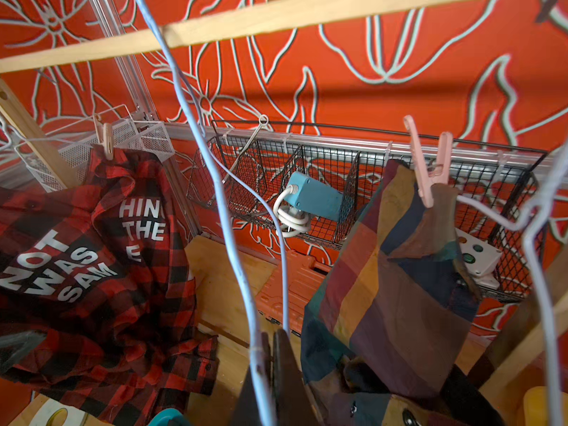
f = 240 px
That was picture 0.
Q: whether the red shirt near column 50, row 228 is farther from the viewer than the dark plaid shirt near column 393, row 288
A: Yes
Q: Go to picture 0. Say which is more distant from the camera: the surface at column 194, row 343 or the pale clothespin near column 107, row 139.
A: The surface at column 194, row 343 is the farther one.
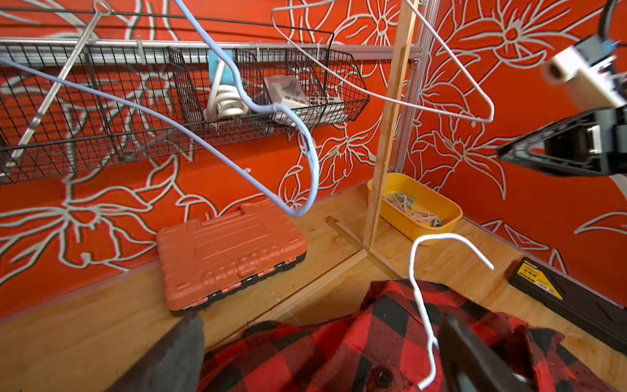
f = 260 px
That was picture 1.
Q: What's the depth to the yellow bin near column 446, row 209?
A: It's 717 millimetres away.
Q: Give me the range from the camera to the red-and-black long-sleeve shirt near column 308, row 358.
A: It's roughly 286 millimetres from the lens.
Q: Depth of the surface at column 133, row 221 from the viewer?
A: Approximately 547 millimetres.
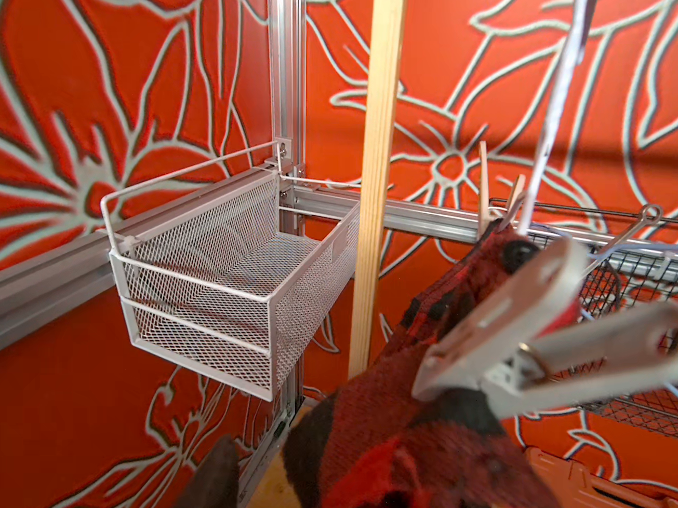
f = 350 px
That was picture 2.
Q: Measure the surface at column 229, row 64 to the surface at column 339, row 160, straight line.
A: My estimate is 184 millimetres.
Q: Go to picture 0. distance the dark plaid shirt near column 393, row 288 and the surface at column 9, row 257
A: About 499 millimetres.
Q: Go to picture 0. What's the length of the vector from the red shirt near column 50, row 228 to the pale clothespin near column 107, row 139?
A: Straight line: 160 millimetres.
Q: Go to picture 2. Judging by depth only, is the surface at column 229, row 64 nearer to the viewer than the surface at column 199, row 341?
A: No
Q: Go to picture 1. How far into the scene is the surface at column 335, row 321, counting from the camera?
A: Approximately 324 millimetres.
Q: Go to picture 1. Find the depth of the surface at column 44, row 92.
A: 387 millimetres from the camera.
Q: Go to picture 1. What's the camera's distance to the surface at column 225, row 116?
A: That's 354 millimetres.
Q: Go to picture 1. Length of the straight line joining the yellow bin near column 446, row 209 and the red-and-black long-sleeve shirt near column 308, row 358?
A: approx 583 millimetres
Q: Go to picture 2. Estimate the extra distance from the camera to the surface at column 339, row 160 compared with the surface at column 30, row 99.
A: My estimate is 286 millimetres.
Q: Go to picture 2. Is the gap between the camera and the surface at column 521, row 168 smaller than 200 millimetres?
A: No
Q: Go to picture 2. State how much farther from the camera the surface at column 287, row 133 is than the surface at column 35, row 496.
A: 222 millimetres behind.
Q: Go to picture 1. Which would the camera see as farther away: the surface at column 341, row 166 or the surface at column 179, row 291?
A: That's the surface at column 341, row 166.
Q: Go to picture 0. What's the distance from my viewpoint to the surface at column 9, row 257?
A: Around 321 millimetres.
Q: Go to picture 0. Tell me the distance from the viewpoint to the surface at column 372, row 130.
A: Approximately 419 millimetres.
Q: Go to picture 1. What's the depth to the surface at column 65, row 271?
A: 516 millimetres from the camera.
